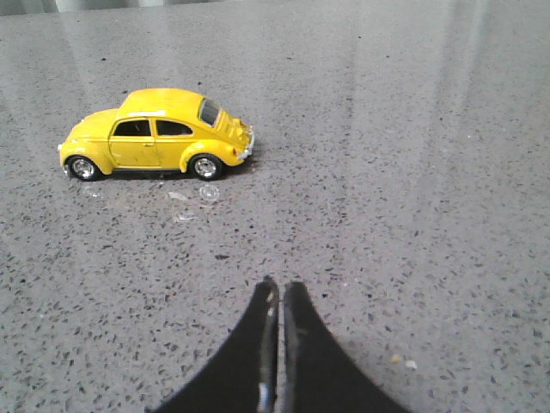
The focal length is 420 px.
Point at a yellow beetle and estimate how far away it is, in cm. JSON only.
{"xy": [155, 134], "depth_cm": 22.8}
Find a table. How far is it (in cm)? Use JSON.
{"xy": [447, 171], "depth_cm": 23.5}
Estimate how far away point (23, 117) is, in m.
0.316
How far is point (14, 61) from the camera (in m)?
0.417
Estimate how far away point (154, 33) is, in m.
0.477
